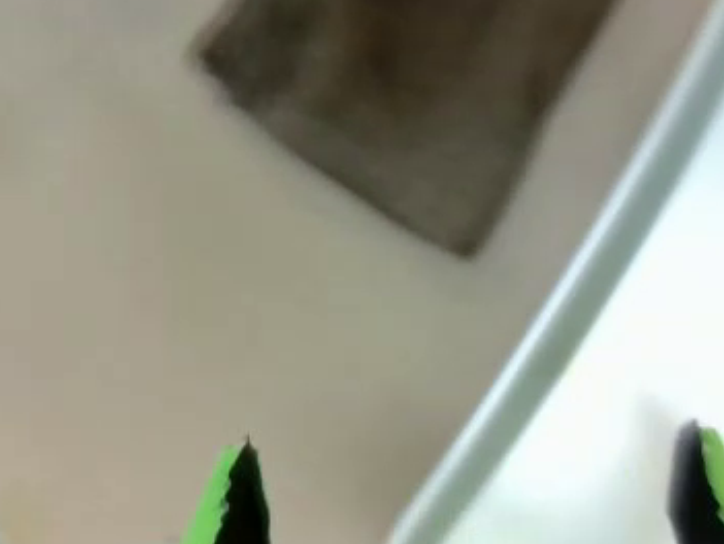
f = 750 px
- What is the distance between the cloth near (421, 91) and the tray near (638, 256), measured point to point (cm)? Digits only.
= 11.1
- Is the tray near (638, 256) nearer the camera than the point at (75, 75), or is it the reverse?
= tray near (638, 256)
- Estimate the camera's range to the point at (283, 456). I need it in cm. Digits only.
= 32.2
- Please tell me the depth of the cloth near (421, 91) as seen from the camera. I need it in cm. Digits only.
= 30.5
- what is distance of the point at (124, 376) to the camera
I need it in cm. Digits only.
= 35.3
